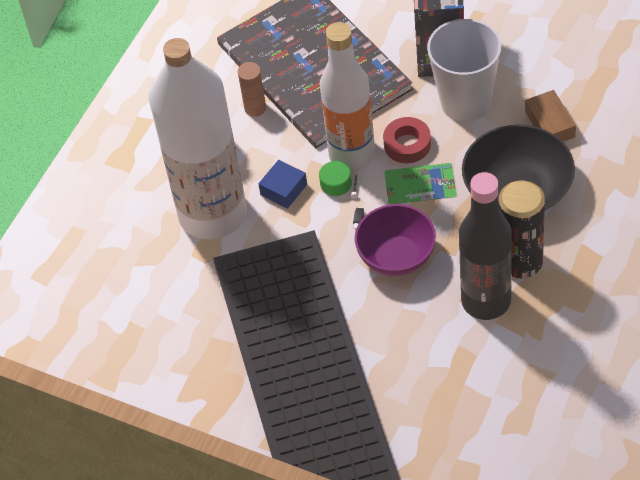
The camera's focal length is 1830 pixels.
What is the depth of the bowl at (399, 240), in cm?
222.4
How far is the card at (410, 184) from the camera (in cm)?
232.2
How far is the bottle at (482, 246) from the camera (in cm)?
207.6
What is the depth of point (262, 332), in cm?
217.8
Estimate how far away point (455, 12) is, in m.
2.31
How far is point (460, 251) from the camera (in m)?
2.10
